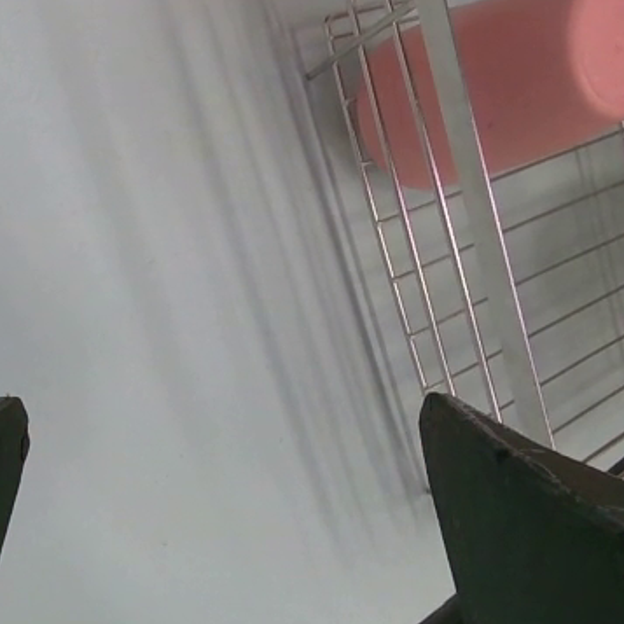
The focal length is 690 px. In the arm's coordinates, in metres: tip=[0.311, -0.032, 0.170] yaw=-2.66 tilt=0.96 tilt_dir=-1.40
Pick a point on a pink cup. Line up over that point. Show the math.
Pink cup: at (560, 55)
Going straight down, the gripper lands at: (77, 377)
Offset right in the picture ≈ 0.143 m
Offset up in the picture ≈ 0.115 m
Picture right, in the arm's axes = (cos(yaw), sin(yaw)) = (cos(-2.66), sin(-2.66)) = (-0.886, -0.463)
Picture up, in the arm's axes = (-sin(yaw), cos(yaw)) = (0.463, -0.886)
Move = offset right × picture right + offset up × picture up = 0.143 × (-0.886, -0.463) + 0.115 × (0.463, -0.886) = (-0.073, -0.168) m
Goal = tip + move = (0.311, -0.032) + (-0.073, -0.168) = (0.238, -0.200) m
Distance to move = √((-0.073)² + (-0.168)²) = 0.183 m
Lined up already (within 0.02 m)? 0.183 ≥ 0.02, so no
